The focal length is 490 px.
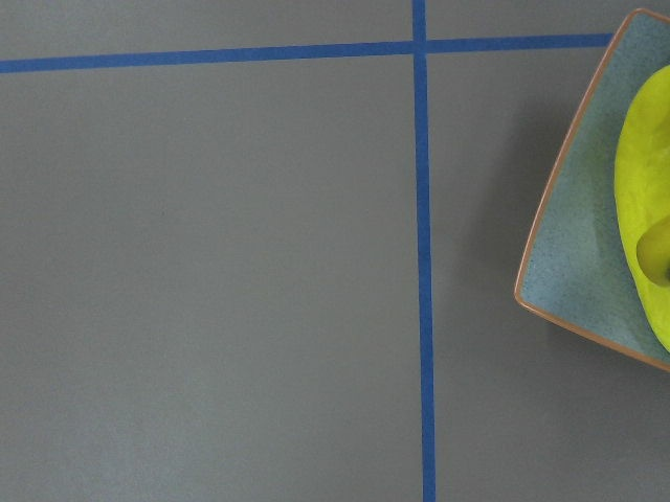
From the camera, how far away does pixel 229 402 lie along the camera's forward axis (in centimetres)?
39.7

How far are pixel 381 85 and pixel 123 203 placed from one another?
227 millimetres

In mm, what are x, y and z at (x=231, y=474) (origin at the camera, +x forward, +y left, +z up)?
(400, 85, -182)

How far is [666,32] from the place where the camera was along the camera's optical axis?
309mm

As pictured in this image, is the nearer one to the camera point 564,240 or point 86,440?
point 564,240

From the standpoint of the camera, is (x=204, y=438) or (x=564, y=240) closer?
(x=564, y=240)

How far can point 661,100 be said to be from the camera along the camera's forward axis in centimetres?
28.9

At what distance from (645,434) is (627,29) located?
30.2 centimetres

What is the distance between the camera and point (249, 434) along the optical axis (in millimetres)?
398

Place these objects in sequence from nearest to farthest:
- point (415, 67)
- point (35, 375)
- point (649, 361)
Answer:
point (649, 361)
point (415, 67)
point (35, 375)

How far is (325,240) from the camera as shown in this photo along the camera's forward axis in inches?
15.23

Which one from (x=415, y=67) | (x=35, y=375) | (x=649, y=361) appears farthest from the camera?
(x=35, y=375)

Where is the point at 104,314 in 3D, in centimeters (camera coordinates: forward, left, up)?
(39.8, 18.9, -5.0)

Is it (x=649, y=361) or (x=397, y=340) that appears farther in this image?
(x=397, y=340)

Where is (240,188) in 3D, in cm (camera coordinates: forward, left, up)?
(38.7, 7.6, 5.1)

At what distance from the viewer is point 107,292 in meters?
0.397

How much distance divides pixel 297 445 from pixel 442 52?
0.332 meters

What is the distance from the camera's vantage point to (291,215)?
1.269ft

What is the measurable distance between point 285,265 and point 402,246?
9.5 cm

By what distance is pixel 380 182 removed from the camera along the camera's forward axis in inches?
15.05

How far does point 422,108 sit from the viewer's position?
14.89 inches

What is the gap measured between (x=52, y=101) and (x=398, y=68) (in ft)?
0.911

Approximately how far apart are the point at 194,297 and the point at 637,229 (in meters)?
0.327
